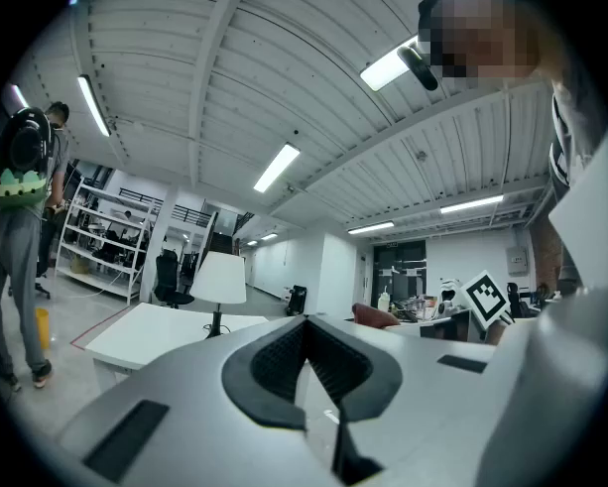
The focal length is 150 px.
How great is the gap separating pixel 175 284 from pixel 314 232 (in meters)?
3.431

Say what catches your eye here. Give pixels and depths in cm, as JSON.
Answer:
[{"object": "lamp", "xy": [219, 280], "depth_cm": 46.4}]

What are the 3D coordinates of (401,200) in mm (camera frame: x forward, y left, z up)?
(2743, -2023, 893)

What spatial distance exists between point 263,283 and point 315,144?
17.367 feet

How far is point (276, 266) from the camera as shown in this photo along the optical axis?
5.337 m

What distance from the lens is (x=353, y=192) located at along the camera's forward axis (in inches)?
111.75

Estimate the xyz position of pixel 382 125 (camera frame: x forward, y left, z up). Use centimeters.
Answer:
(139.6, -93.6, 141.5)

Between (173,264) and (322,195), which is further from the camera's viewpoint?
(322,195)

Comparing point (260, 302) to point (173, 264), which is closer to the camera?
point (173, 264)

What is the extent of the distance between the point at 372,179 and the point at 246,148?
214.7 centimetres

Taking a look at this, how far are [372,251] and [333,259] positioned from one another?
6.469ft

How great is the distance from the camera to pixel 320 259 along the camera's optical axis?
3698mm

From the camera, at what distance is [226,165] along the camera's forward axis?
2445 millimetres

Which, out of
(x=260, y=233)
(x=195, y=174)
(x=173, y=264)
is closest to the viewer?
(x=173, y=264)

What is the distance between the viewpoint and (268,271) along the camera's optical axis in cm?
571.4

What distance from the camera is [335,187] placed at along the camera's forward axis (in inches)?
109.91

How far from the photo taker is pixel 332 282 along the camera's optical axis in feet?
12.343

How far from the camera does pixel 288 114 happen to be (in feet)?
4.826
